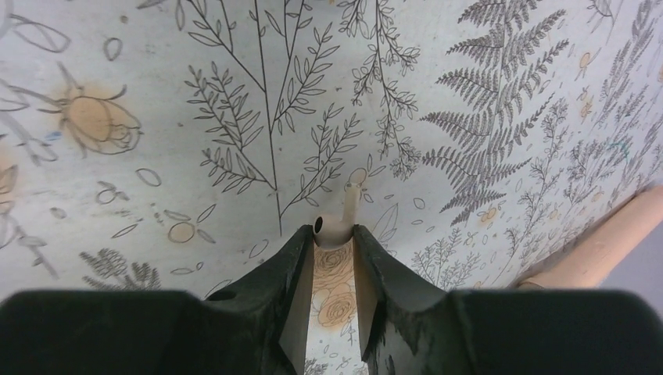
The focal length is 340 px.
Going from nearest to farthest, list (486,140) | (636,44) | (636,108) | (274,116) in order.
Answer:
(274,116)
(486,140)
(636,44)
(636,108)

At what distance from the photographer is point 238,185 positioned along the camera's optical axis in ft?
0.421

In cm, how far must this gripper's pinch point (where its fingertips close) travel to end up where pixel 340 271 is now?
4.2

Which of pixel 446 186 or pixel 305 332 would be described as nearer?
pixel 305 332

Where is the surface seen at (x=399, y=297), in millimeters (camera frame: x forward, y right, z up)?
(72, 14, -23)

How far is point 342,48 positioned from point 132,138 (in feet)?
0.249

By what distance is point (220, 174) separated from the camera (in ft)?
0.401

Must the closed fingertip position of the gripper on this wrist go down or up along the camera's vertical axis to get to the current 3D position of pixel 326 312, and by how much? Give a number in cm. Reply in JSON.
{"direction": "down", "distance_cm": 5.2}

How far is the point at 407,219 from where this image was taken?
18.9 cm

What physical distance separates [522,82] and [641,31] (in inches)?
4.28

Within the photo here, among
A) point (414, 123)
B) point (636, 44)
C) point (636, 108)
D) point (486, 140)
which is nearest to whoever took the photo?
point (414, 123)

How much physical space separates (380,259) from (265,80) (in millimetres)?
70

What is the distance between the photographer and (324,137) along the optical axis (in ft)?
0.447

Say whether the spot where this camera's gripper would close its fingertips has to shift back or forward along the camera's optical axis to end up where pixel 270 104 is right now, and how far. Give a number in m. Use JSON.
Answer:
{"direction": "back", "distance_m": 0.031}

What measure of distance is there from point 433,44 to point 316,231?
0.093m

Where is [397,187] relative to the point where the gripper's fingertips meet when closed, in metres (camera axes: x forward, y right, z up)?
(0.023, 0.033, 0.020)

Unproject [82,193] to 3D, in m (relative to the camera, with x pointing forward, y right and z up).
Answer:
(0.103, -0.078, -0.001)

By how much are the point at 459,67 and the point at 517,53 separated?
0.131 feet

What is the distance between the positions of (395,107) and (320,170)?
0.042m

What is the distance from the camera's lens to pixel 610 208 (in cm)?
34.7

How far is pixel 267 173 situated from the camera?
5.19 inches

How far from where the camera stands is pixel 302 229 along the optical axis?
0.136 m

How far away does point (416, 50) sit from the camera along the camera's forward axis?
0.450ft

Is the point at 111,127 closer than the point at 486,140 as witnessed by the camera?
Yes

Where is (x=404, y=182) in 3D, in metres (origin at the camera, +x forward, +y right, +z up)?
(0.173, 0.036, 0.005)

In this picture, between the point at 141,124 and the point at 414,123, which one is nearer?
the point at 141,124

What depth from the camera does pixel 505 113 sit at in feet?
0.611
